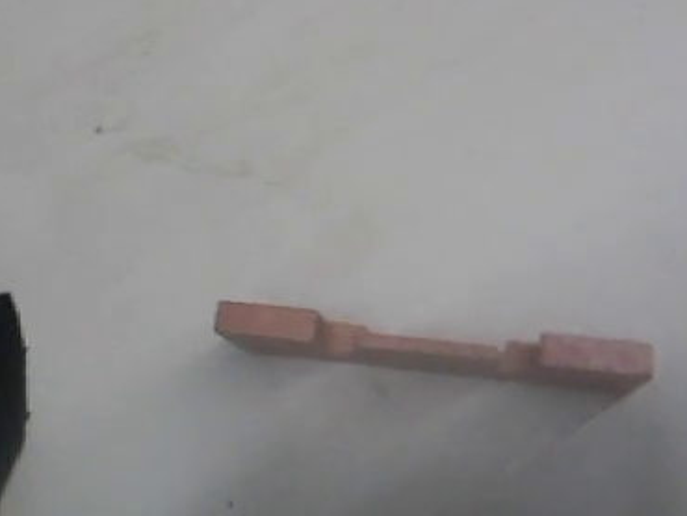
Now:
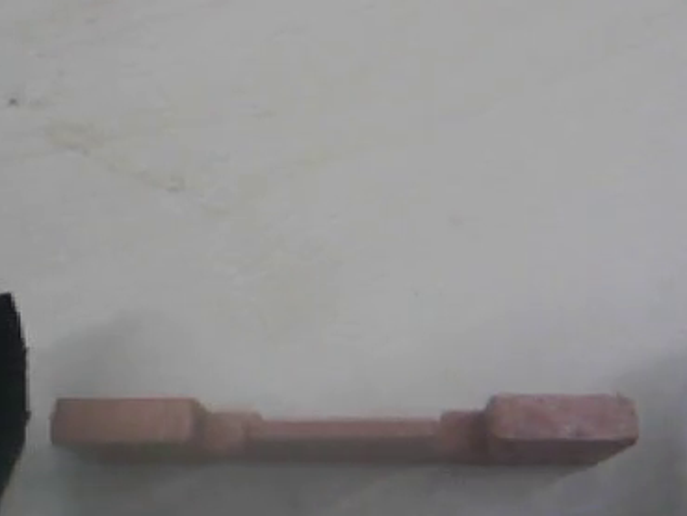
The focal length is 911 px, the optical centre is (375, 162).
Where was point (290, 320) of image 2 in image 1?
[356, 259]
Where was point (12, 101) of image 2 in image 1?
[97, 129]
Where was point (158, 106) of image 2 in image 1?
[214, 110]
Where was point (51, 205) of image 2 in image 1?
[148, 206]
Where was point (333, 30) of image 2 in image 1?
[342, 18]
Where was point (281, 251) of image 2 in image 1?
[337, 207]
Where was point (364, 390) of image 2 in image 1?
[425, 301]
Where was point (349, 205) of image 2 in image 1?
[384, 159]
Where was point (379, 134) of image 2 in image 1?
[397, 97]
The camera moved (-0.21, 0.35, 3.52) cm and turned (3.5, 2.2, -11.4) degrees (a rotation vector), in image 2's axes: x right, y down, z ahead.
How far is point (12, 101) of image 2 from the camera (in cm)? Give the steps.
Same point in image 1: (97, 129)
Lens distortion: small
With the camera's turn undone = (97, 129) rotated by (-3.5, -2.2, 11.4) degrees = (66, 126)
Parallax in x = 66 - 12 = 54 px
Pixels from centre = 66 - 375 = -309 px
Depth = (focal length * move right - pixels from centre * move ahead) / parallax = (911 * (-0.21) - (-309) * 3.52) / 54 = (-191.31 - (-1087.68)) / 54 = 896.37 / 54 = 16.6 cm
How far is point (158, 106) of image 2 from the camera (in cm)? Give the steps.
Same point in image 1: (214, 110)
Lens distortion: small
With the camera's turn undone = (214, 110) rotated by (-3.5, -2.2, 11.4) degrees = (186, 131)
Parallax in x = 186 - 158 = 28 px
Pixels from centre = 186 - 375 = -189 px
Depth = (focal length * move right - pixels from centre * move ahead) / parallax = (911 * (-0.21) - (-189) * 3.52) / 28 = (-191.31 - (-665.28)) / 28 = 473.97 / 28 = 16.9 cm
